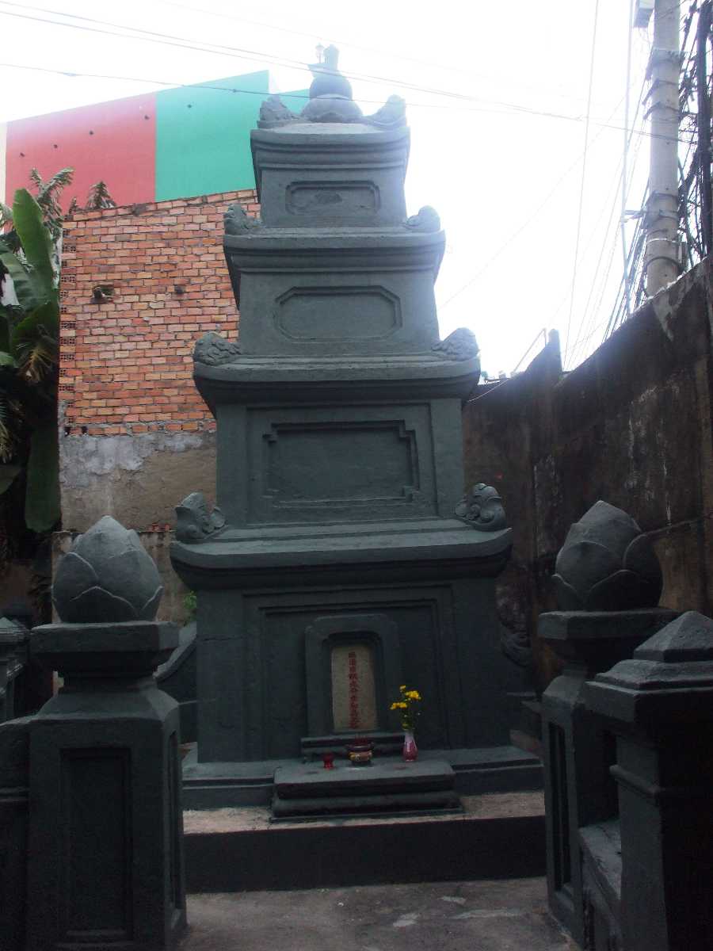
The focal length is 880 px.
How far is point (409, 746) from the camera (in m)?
5.668
